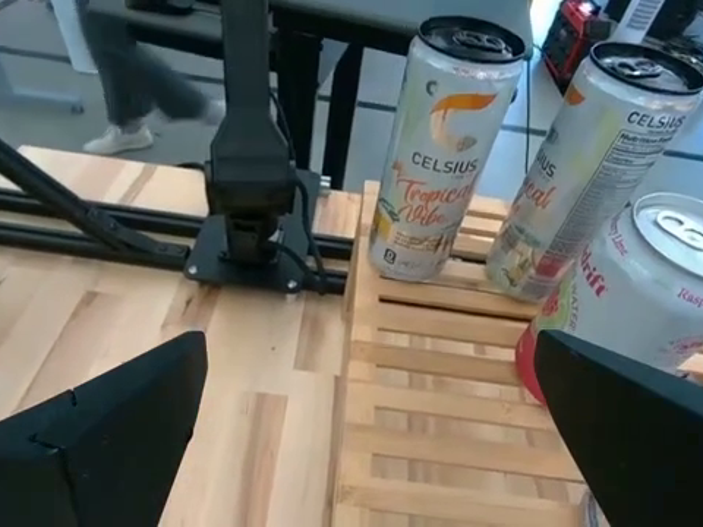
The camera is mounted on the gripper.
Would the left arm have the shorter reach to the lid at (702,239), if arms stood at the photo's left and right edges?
No
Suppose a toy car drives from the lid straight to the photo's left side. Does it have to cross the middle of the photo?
Yes
